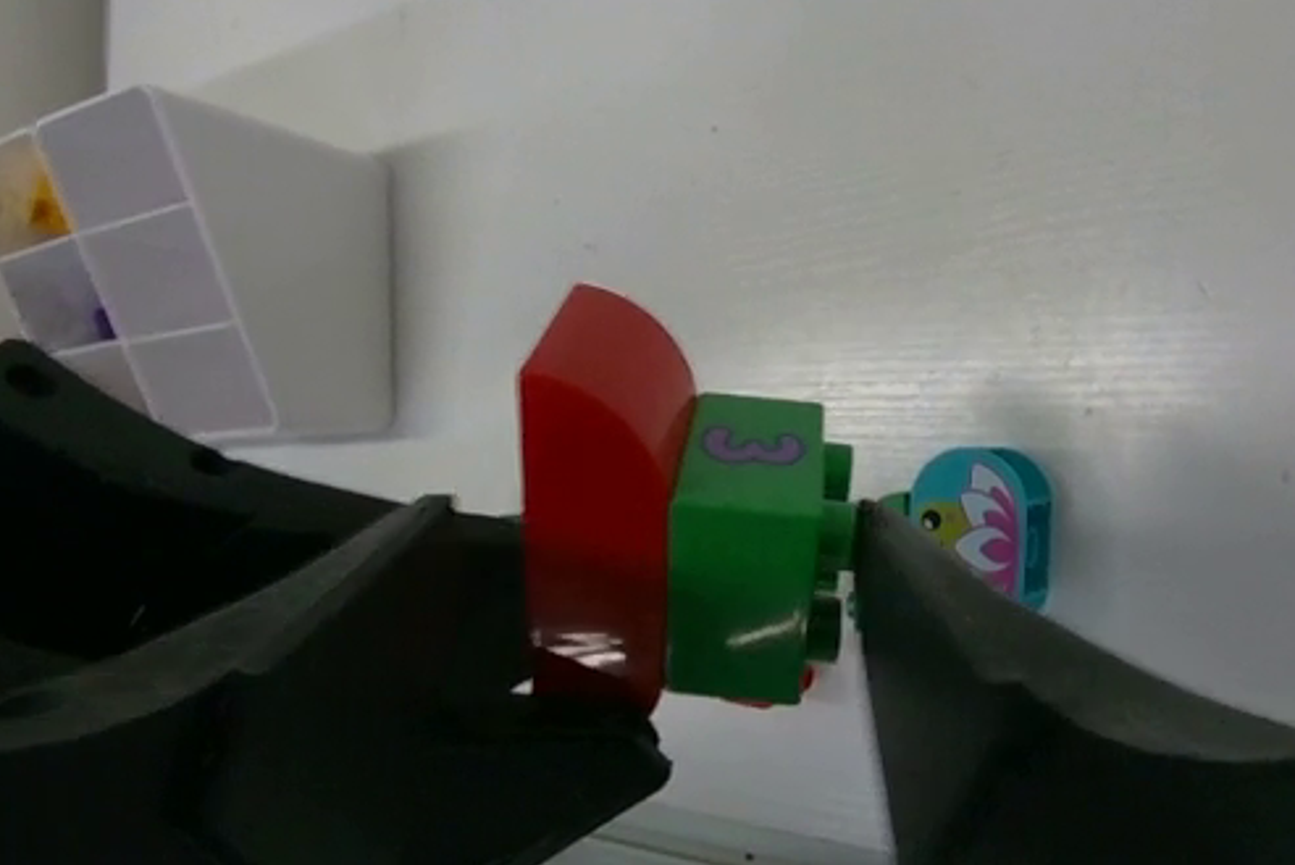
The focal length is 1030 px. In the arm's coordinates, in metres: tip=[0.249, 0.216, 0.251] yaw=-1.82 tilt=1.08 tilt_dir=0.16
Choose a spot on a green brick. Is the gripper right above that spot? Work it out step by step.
Green brick: at (752, 548)
Where the gripper would land: (649, 527)
Gap right in the picture ~ 0.022 m
Gap up in the picture ~ -0.001 m
Picture right, in the arm's axes = (cos(yaw), sin(yaw)) = (cos(-1.82), sin(-1.82)) = (-0.247, -0.969)
Picture up, in the arm's axes = (-sin(yaw), cos(yaw)) = (0.969, -0.247)
Move = gap right * picture right + gap up * picture up = 0.022 * (-0.247, -0.969) + (-0.001) * (0.969, -0.247) = (-0.006, -0.021) m
Target = tip + move = (0.249, 0.216) + (-0.006, -0.021) = (0.243, 0.195) m
Length of the move = sqrt((-0.006)**2 + (-0.021)**2) = 0.022 m
Lined up (within 0.02 m)? 0.022 >= 0.02, so no
